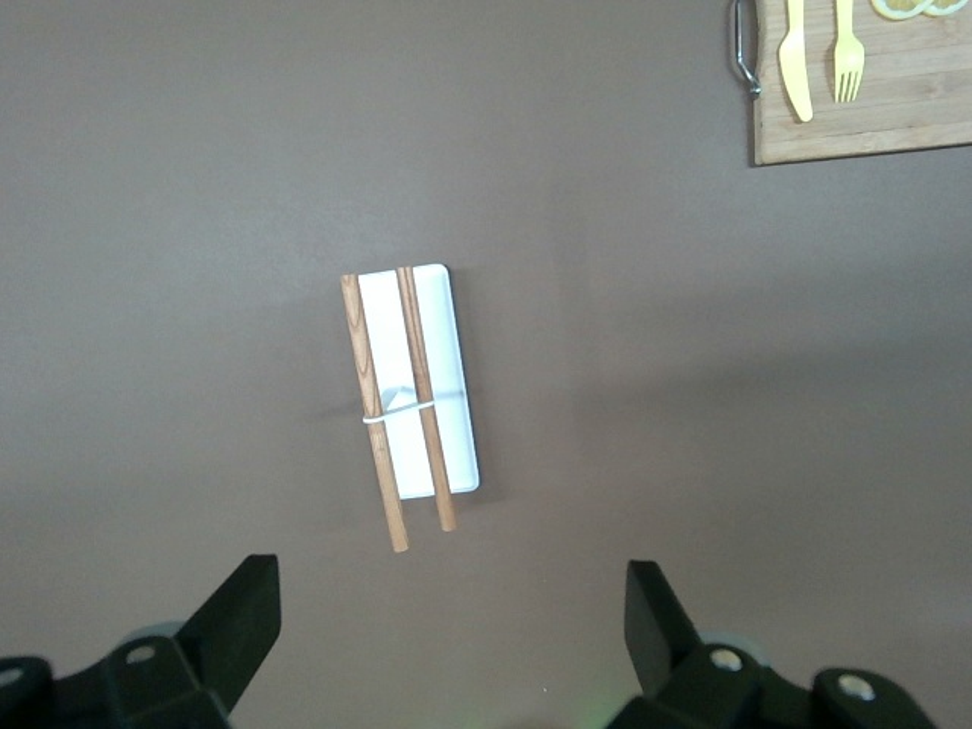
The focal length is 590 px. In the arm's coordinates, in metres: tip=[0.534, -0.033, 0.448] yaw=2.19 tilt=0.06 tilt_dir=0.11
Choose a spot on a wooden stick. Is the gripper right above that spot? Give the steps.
Wooden stick: at (350, 281)
Where the gripper would land: (493, 369)
Offset right in the picture ≈ -0.110 m
Offset up in the picture ≈ 0.092 m
Picture right, in the arm's axes = (cos(yaw), sin(yaw)) = (cos(2.19), sin(2.19)) = (-0.580, 0.814)
Picture up, in the arm's axes = (-sin(yaw), cos(yaw)) = (-0.814, -0.580)
Move = offset right · picture right + offset up · picture up = -0.110 · (-0.580, 0.814) + 0.092 · (-0.814, -0.580) = (-0.011, -0.143) m
Goal = tip + move = (0.534, -0.033) + (-0.011, -0.143) = (0.523, -0.176) m
Length of the move = √((-0.011)² + (-0.143)²) = 0.143 m
Lined up (within 0.02 m)? 0.143 ≥ 0.02, so no
